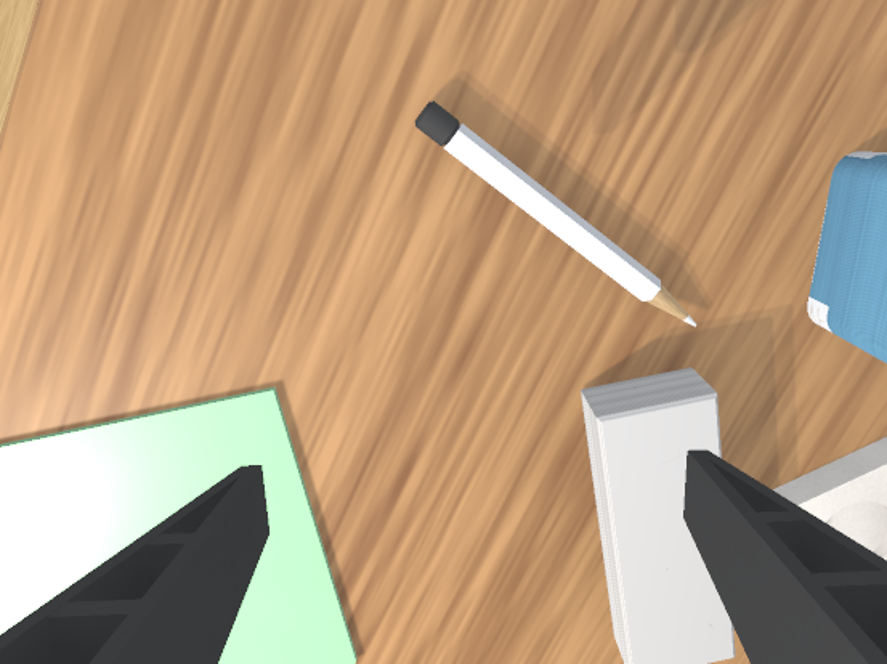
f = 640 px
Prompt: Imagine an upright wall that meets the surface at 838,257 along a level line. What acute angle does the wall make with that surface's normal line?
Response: 90 deg

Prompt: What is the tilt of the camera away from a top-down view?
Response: 21 deg

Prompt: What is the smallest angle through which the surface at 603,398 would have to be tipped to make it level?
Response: 90 deg

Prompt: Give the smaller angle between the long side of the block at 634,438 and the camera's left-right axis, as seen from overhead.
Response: 79 deg

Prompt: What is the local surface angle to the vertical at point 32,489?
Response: 90 deg

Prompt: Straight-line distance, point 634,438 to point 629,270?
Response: 0.05 m

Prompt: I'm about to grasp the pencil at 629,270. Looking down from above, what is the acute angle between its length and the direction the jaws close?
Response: 39 deg

